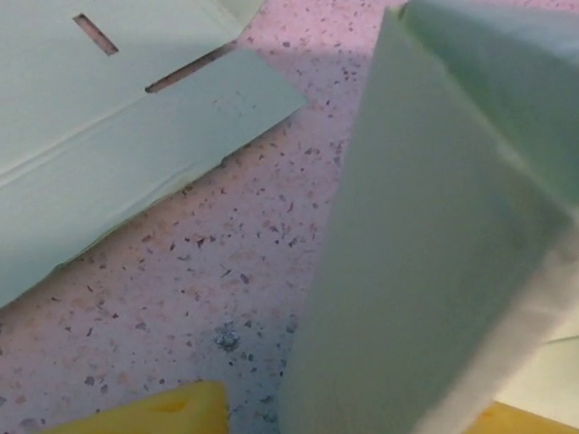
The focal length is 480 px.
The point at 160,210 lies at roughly 15.9 centimeters from the camera.
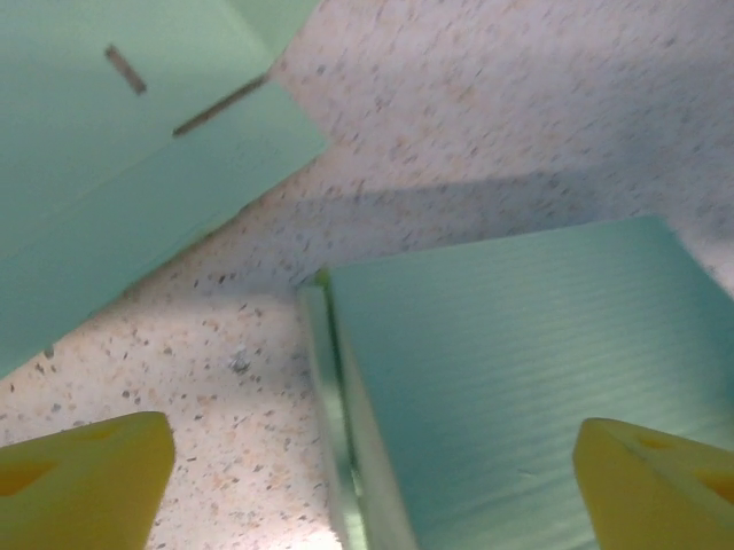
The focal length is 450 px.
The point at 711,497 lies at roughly 6.0 centimeters from the camera.
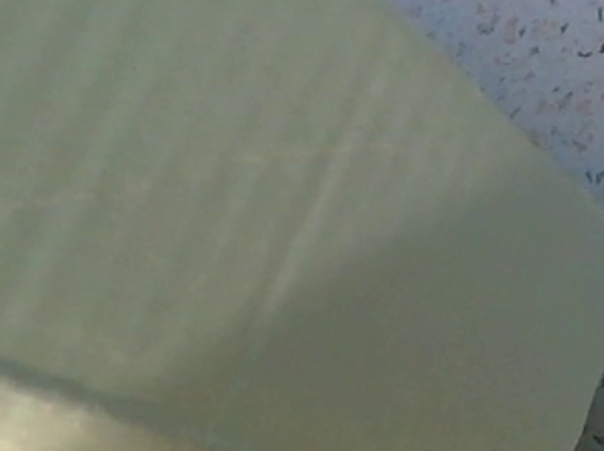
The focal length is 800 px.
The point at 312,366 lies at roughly 7.4 centimeters from the camera.
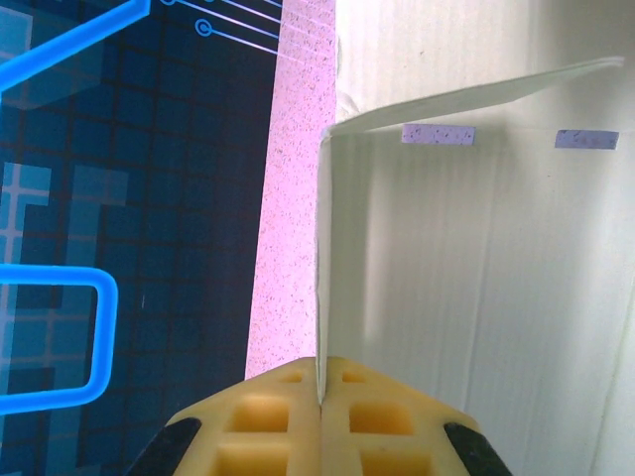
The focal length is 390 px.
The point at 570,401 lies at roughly 15.6 centimeters from the camera.
